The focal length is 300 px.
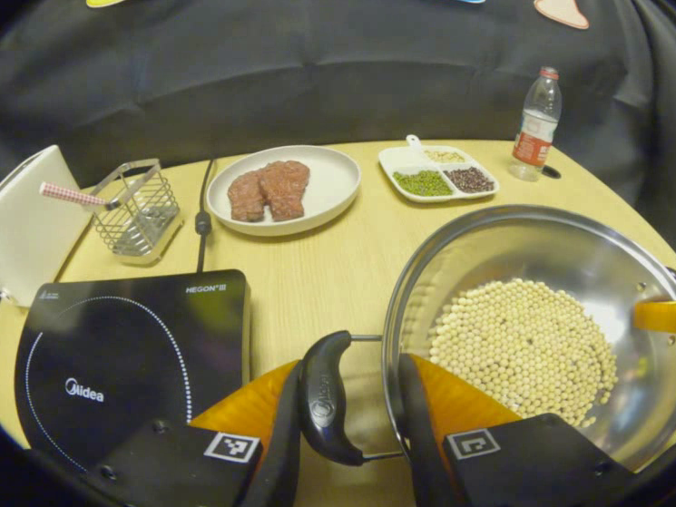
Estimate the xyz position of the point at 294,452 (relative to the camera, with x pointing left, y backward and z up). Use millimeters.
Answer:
(16, -77, -78)

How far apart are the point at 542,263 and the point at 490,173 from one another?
0.238m

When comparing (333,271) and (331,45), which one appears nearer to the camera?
(333,271)

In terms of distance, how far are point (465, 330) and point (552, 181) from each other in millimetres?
420

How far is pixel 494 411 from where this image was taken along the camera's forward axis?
0.082 metres

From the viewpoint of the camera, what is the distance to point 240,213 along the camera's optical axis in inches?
14.17

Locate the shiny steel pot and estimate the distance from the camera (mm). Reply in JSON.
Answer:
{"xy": [539, 268], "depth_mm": 226}

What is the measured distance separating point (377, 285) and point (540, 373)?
184 millimetres

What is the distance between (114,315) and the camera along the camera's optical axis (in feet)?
0.633

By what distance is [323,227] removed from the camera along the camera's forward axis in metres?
0.360

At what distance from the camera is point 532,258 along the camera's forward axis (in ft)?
0.738

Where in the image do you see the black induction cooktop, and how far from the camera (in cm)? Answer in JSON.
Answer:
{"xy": [131, 350], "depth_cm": 17.0}

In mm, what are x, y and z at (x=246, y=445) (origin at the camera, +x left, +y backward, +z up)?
(29, -68, -68)

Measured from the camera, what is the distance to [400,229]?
34.6 centimetres

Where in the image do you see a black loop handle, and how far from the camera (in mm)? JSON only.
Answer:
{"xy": [326, 396], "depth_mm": 106}

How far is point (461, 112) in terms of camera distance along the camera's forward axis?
48.6cm

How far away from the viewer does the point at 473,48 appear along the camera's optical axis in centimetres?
35.8

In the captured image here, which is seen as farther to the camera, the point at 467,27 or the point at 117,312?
the point at 467,27

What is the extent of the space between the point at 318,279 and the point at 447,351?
0.155m

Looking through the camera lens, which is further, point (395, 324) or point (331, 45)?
point (331, 45)
